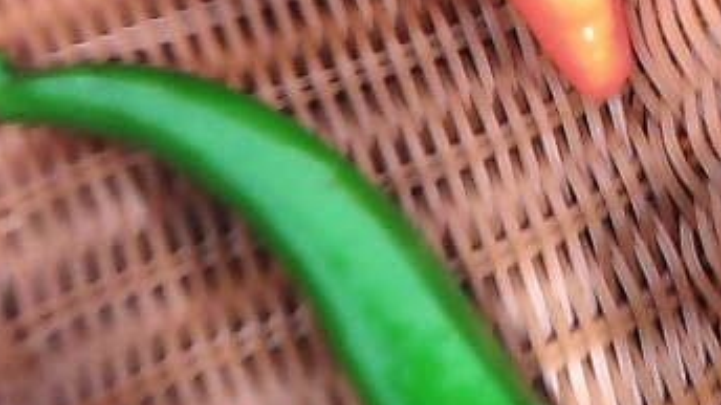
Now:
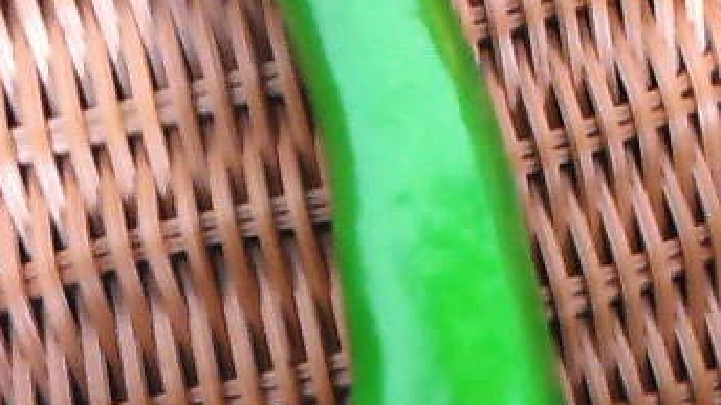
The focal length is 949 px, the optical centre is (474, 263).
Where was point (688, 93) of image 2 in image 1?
[622, 190]
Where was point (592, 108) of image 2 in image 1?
[550, 210]
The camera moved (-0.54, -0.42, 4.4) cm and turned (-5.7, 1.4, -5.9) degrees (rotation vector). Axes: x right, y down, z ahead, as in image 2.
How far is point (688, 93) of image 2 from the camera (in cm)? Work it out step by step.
Same point in image 1: (622, 190)
Lens distortion: small
Without the rotation = (622, 190) rotated by (5.7, -1.4, 5.9) degrees = (612, 109)
Shift in x = 612 - 688 = -76 px
Pixels from centre = 612 - 474 = 138 px
Depth = (focal length × move right - pixels from centre × move ahead) / shift = (949 × (-0.54) - 138 × 4.4) / (-76) = (-512.46 - 607.2) / (-76) = -1119.66 / (-76) = 14.7 cm
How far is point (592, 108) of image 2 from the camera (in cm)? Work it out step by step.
Same point in image 1: (550, 210)
Lens distortion: small
Without the rotation = (550, 210) rotated by (5.7, -1.4, 5.9) degrees = (537, 122)
Shift in x = 537 - 592 = -55 px
Pixels from centre = 537 - 474 = 63 px
Depth = (focal length × move right - pixels from centre × move ahead) / shift = (949 × (-0.54) - 63 × 4.4) / (-55) = (-512.46 - 277.2) / (-55) = -789.66 / (-55) = 14.4 cm
